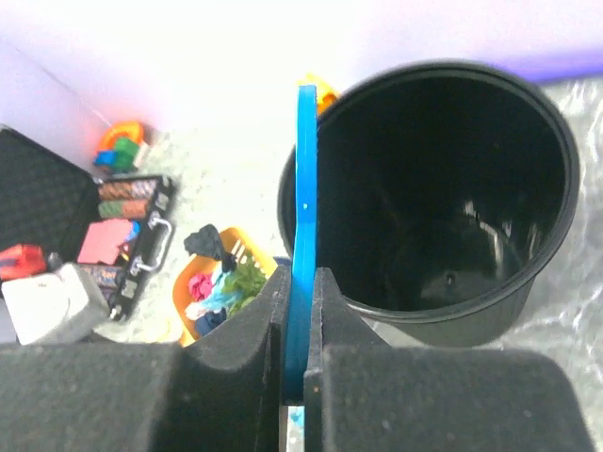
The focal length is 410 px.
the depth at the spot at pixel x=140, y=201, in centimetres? Depth: 82.8 centimetres.
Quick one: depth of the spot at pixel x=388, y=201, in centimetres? Close to 51.9 centimetres.
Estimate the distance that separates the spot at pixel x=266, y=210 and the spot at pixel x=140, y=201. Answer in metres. About 0.274 metres.
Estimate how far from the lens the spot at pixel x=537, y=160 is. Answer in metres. Maybe 0.342 metres.
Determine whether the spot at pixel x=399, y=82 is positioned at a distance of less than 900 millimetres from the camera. yep
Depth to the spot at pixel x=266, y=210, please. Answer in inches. Estimated at 28.9 inches.
